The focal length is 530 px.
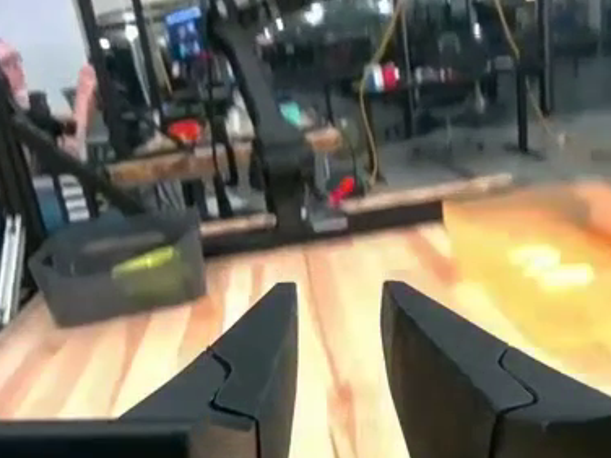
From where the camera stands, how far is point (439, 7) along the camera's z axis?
4.415 meters

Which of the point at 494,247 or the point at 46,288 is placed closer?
the point at 494,247

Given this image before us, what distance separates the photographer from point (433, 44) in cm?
447.7

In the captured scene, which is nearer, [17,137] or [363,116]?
[17,137]

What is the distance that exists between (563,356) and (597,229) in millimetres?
269

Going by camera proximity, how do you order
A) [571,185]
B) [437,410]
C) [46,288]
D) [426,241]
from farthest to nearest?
[426,241]
[571,185]
[46,288]
[437,410]

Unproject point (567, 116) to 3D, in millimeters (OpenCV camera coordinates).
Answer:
(2327, -1002, 4703)

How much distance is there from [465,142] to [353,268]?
438.4 centimetres

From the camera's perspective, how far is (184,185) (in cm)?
189.0

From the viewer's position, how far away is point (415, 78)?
178.63 inches

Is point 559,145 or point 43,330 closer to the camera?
point 43,330

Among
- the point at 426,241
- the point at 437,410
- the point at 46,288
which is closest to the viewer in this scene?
the point at 437,410

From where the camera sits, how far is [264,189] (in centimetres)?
75.3

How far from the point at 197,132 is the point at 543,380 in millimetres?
2071

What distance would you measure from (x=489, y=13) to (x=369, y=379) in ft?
15.438

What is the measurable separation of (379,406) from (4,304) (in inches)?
19.89

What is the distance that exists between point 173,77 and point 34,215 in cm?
302.9

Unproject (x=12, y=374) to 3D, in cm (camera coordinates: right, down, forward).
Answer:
(-29.1, 14.4, 52.1)

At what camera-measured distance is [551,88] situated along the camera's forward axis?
464.9 cm

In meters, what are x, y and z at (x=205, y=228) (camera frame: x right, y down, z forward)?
(-0.162, -0.001, 0.858)

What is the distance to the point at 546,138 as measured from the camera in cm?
477.7

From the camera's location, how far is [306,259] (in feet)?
2.345

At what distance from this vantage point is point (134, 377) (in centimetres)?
48.6
